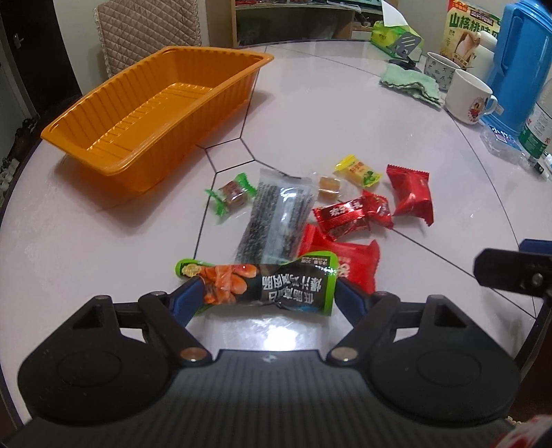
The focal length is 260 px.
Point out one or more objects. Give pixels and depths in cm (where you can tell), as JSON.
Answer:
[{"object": "dark seaweed stick pack", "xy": [276, 217], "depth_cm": 19.0}, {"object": "tissue box", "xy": [393, 34], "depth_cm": 48.5}, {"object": "green-wrapped candy", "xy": [230, 196], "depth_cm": 22.6}, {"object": "empty orange tray", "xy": [155, 113], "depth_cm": 33.4}, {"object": "cereal box", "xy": [469, 30]}, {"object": "yellow candy", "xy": [358, 170], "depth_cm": 24.9}]

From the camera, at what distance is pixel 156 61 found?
34.1 cm

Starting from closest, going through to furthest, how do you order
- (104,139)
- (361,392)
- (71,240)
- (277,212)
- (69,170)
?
(361,392) < (277,212) < (71,240) < (69,170) < (104,139)

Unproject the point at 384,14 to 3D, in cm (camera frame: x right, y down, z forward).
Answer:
(31.1, -55.2, 47.8)

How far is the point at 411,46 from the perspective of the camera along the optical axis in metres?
0.432

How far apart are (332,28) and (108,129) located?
3.965 ft

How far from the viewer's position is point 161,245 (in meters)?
0.214

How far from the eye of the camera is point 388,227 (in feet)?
0.702

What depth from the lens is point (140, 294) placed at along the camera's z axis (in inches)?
7.37

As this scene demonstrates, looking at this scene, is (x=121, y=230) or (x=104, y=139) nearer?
(x=121, y=230)

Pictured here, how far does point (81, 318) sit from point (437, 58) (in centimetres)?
71.0

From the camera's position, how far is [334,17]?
3.137 feet

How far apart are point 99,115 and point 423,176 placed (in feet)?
1.409

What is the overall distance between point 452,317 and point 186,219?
0.715ft

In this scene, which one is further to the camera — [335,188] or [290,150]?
[290,150]

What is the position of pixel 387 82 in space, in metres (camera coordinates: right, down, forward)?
(0.218, -0.251, 0.391)

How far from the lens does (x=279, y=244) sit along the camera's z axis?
18.4cm

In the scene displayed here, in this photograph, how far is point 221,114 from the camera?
302 millimetres
